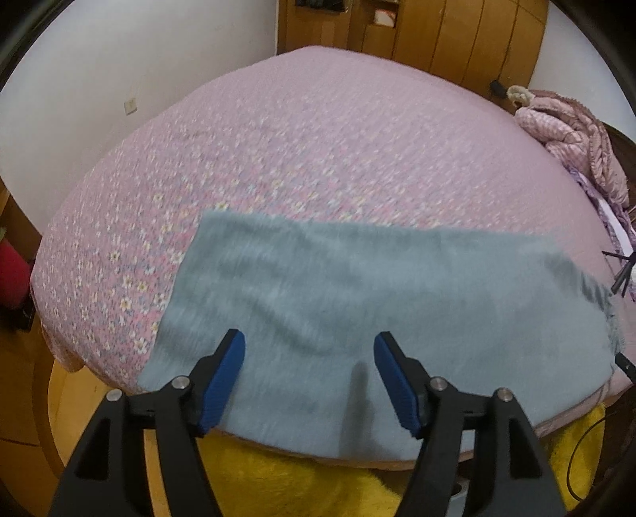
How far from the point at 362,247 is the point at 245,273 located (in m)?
0.081

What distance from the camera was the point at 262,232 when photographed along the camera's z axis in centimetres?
16.8

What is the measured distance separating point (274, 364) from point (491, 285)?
17.2 cm

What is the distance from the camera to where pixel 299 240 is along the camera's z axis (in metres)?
0.167

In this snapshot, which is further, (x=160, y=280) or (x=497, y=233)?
(x=497, y=233)

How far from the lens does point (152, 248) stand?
15.6 centimetres

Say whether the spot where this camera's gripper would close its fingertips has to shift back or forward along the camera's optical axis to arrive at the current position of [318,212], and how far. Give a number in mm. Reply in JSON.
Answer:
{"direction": "forward", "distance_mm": 52}

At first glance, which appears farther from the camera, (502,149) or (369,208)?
(502,149)

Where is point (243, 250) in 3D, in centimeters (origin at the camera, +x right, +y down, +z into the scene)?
(-4.6, -1.3, 15.9)

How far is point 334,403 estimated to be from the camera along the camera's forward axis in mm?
113

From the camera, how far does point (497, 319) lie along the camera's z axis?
14.0cm

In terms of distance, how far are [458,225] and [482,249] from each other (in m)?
0.032

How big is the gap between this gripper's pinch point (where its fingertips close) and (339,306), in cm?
2.5

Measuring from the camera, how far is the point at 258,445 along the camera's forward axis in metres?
0.101

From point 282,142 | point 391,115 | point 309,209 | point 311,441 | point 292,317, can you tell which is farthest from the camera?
point 391,115

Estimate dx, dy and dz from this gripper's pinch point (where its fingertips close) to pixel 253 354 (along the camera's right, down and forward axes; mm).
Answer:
(-31, 10, -6)

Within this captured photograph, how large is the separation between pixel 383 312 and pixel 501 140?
0.647 metres

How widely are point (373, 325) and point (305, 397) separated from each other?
0.183 ft

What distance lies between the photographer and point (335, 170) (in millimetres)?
214

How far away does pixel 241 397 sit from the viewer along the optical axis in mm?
112

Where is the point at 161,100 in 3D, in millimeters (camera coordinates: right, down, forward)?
(-927, -1046, 1017)

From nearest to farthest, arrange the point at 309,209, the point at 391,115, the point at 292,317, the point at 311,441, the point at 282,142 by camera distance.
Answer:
1. the point at 311,441
2. the point at 292,317
3. the point at 309,209
4. the point at 282,142
5. the point at 391,115

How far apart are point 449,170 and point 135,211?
346 mm

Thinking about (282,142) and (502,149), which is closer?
(282,142)

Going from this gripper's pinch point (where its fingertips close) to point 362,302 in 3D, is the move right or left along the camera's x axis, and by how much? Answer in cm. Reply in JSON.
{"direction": "right", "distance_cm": 3.1}

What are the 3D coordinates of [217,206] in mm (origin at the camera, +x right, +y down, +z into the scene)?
(-75, -51, 179)

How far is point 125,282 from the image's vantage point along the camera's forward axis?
0.140m
